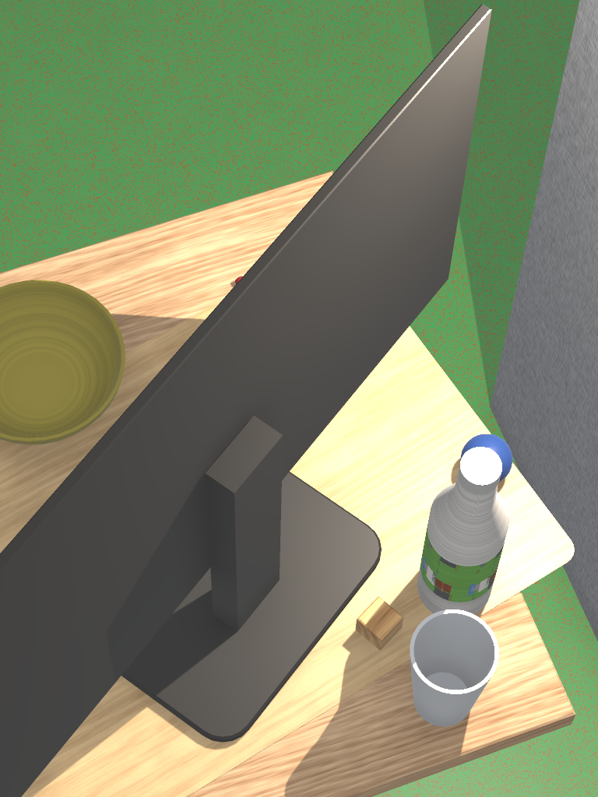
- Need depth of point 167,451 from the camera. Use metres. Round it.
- roughly 1.3 m
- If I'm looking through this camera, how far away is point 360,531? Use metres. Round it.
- roughly 1.7 m
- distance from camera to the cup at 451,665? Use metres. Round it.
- roughly 1.7 m
